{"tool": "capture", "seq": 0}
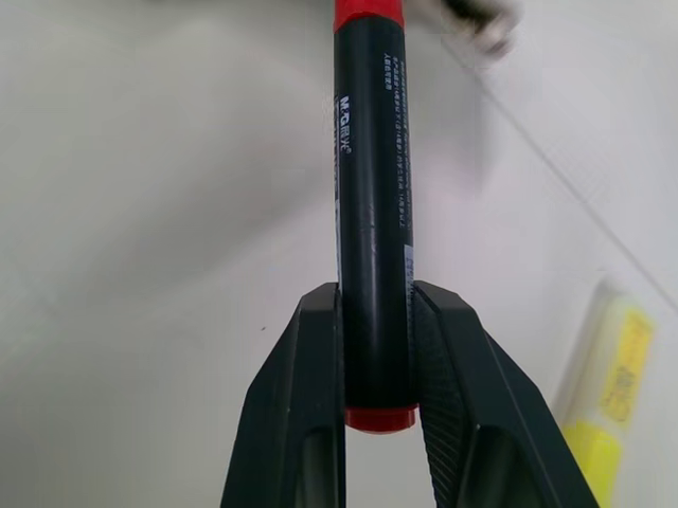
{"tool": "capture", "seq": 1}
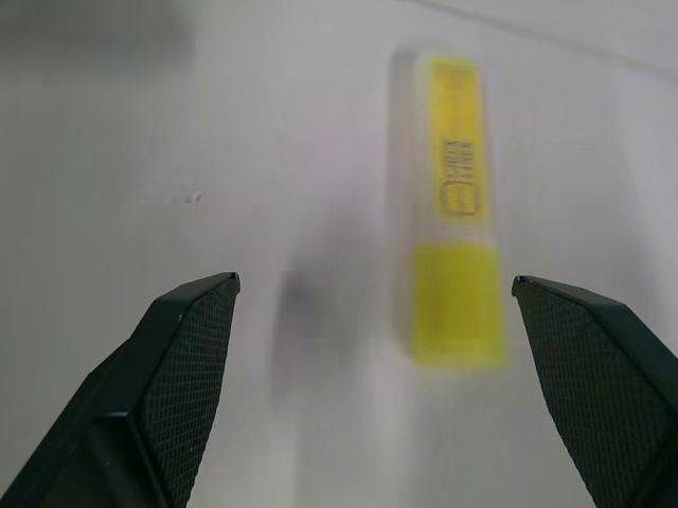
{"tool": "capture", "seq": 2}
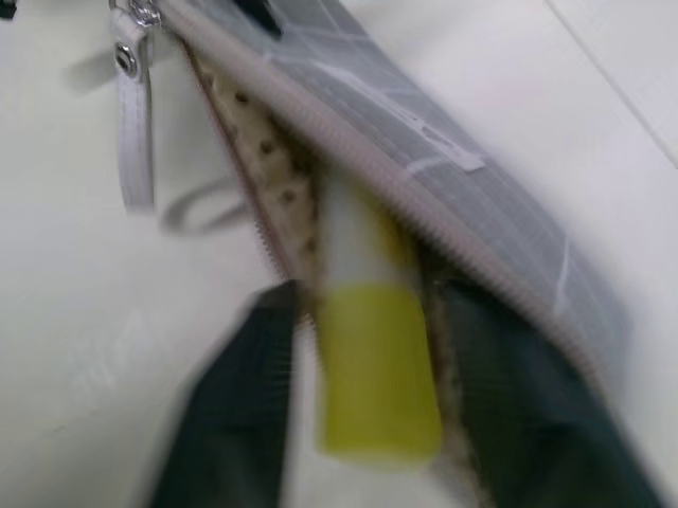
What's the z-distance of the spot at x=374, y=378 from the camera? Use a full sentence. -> From the viewpoint of this photo, the spot at x=374, y=378 is 8.6 cm away.
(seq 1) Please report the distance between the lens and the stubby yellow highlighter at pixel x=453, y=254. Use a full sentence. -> From where the picture was taken, the stubby yellow highlighter at pixel x=453, y=254 is about 14.0 cm away.
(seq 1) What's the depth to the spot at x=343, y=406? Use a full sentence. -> The z-distance from the camera to the spot at x=343, y=406 is 12.3 cm.
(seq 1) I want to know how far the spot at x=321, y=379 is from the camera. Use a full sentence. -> The depth at the spot at x=321, y=379 is 12.5 cm.
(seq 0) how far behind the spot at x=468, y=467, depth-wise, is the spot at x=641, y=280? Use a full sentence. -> Along the optical axis, the spot at x=641, y=280 is offset behind the spot at x=468, y=467 by 18.8 cm.
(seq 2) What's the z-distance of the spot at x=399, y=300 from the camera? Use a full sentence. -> The estimated depth of the spot at x=399, y=300 from the camera is 9.2 cm.
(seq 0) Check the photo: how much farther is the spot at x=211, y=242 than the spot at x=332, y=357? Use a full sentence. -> Compared with the spot at x=332, y=357, the spot at x=211, y=242 is farther from the lens by 10.3 cm.
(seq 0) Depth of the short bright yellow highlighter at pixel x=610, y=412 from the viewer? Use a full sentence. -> Relative to the camera, the short bright yellow highlighter at pixel x=610, y=412 sits at a depth of 21.0 cm.
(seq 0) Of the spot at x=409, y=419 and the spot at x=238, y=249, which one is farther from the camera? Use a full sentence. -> Out of the spot at x=238, y=249 and the spot at x=409, y=419, the one further from the camera is the spot at x=238, y=249.
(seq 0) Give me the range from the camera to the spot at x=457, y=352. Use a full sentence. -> The spot at x=457, y=352 lies at roughly 6.7 cm from the camera.
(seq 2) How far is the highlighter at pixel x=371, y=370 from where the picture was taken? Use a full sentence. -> The highlighter at pixel x=371, y=370 lies at roughly 8.6 cm from the camera.
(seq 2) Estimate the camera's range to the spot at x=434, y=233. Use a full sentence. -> The depth of the spot at x=434, y=233 is 9.3 cm.
